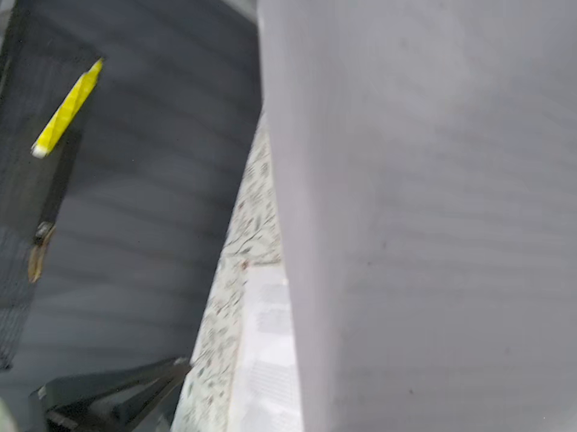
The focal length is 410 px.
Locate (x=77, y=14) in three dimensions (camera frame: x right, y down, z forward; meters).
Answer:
(-0.292, -0.262, 0.636)

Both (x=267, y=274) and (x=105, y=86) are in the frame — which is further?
(x=105, y=86)

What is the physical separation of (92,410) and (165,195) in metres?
0.500

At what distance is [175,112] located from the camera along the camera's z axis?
723mm

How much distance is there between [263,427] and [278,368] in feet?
0.245

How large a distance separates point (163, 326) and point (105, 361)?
103 millimetres

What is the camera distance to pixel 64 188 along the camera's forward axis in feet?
1.677

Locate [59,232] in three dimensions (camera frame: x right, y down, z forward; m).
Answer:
(-0.337, 0.026, 0.649)

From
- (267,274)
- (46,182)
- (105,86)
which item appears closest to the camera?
(46,182)

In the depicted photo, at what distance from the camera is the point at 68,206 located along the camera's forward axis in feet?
2.141

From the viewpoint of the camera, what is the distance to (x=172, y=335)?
75.6 cm

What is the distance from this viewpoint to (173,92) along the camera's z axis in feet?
2.353

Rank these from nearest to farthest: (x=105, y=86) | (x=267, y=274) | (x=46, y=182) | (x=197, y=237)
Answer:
1. (x=46, y=182)
2. (x=267, y=274)
3. (x=105, y=86)
4. (x=197, y=237)

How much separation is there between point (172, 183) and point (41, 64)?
229mm

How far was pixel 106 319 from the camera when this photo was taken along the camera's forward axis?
696 millimetres

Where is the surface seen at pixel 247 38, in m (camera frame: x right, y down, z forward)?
(-0.069, -0.295, 0.778)

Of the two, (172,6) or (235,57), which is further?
(235,57)

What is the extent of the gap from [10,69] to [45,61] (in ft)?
0.148

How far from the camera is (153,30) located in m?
0.693

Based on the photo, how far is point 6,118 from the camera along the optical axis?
22.79 inches

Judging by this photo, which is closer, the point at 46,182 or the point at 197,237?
the point at 46,182

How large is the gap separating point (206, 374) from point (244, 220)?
246 mm

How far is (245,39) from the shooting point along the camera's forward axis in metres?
0.776
